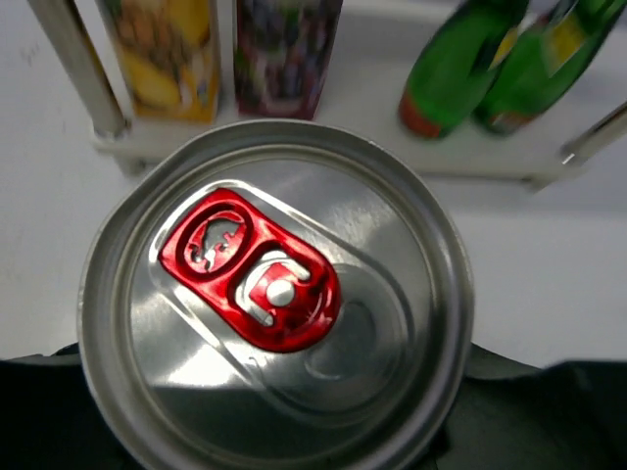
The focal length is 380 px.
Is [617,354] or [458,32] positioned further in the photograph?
[617,354]

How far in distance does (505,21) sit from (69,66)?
0.30m

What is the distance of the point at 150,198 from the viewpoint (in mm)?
85

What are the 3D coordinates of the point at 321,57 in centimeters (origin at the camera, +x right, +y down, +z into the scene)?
(0.8, -13.6, 28.8)

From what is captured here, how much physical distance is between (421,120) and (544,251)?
0.664 ft

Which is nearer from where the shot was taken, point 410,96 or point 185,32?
point 185,32

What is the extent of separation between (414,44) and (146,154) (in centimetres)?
29.0

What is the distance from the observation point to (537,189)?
43.6cm

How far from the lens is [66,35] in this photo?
23.5 cm

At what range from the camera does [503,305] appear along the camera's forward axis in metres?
0.38

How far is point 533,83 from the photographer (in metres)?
0.33

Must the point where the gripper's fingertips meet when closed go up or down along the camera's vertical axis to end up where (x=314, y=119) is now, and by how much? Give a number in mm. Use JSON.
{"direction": "up", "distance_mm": 124}

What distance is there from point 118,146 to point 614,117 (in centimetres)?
45.1

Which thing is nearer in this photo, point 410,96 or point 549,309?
point 410,96

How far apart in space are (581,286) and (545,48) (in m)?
0.25

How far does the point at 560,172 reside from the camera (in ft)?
1.27

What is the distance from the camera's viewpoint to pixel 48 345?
308mm

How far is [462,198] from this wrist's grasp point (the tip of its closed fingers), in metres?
0.32

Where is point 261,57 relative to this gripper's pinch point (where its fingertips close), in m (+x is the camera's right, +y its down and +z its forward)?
(-0.032, -0.152, 0.135)

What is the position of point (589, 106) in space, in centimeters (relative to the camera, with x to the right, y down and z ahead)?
(29.6, -14.0, 40.4)

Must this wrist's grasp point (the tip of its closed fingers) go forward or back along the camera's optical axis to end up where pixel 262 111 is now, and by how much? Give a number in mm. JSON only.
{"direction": "forward", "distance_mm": 189}

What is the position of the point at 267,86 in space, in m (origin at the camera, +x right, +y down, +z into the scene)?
(-0.036, -0.123, 0.312)

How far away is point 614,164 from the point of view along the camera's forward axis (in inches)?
18.44

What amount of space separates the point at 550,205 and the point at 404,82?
0.724 ft

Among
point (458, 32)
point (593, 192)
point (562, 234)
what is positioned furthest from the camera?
point (593, 192)

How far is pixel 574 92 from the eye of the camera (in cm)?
40.7

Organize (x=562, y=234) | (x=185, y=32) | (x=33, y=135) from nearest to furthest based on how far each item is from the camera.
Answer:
(x=185, y=32) → (x=33, y=135) → (x=562, y=234)
